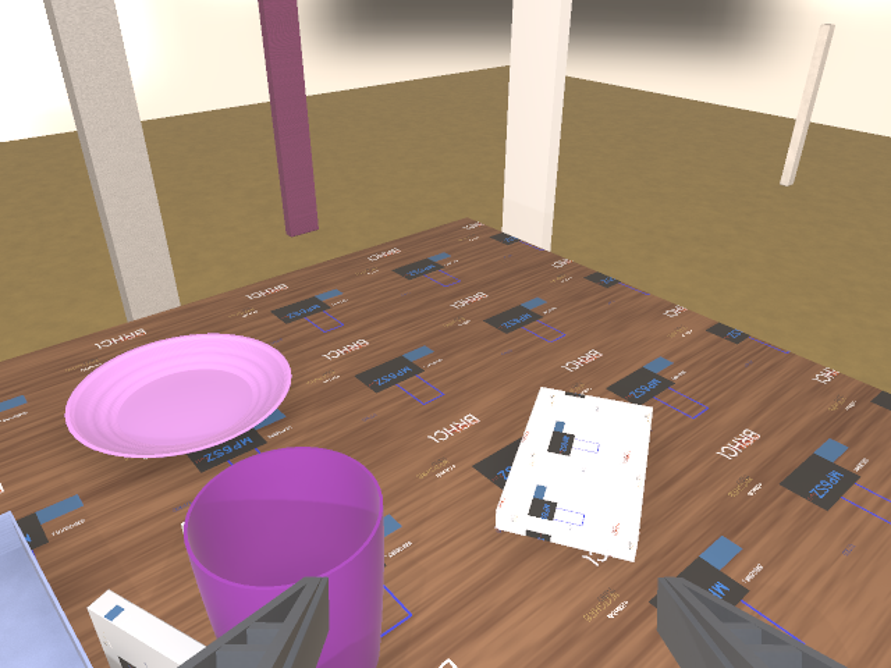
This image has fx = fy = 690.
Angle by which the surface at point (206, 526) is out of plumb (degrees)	2
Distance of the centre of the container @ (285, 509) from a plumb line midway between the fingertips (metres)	0.209
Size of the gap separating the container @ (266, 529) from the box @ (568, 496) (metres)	0.116
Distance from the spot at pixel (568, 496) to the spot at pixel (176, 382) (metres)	0.412
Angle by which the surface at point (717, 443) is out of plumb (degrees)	90
